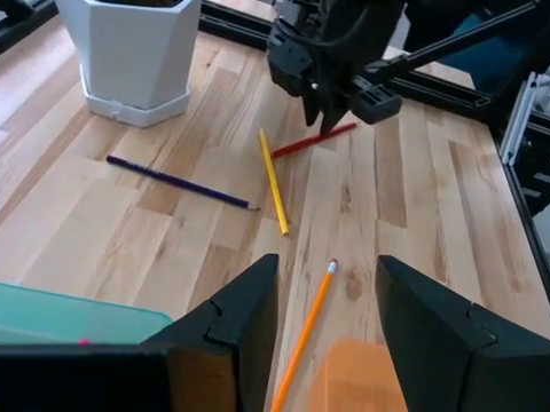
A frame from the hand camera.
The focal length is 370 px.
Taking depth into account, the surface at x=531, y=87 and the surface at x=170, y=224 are 600 millimetres apart.
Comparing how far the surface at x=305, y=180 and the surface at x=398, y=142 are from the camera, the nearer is the surface at x=305, y=180.
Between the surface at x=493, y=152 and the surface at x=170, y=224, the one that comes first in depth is the surface at x=170, y=224.
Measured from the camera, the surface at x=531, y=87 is 578 millimetres away.
